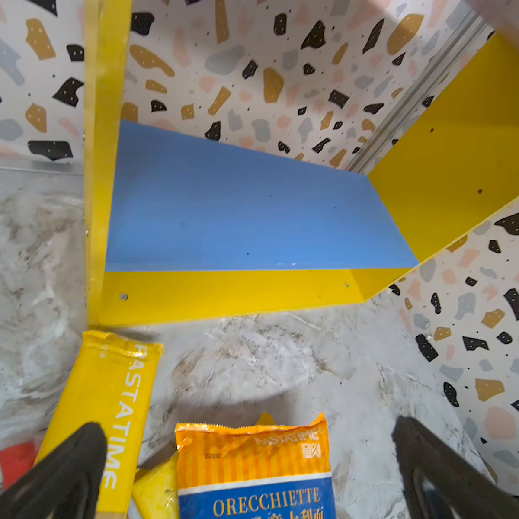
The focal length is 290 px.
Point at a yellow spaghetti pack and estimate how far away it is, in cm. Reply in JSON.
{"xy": [115, 395], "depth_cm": 30.1}
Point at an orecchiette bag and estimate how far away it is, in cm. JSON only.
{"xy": [254, 472], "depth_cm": 29.6}
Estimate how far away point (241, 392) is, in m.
0.404
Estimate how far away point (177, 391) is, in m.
0.370
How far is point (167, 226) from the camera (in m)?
0.307
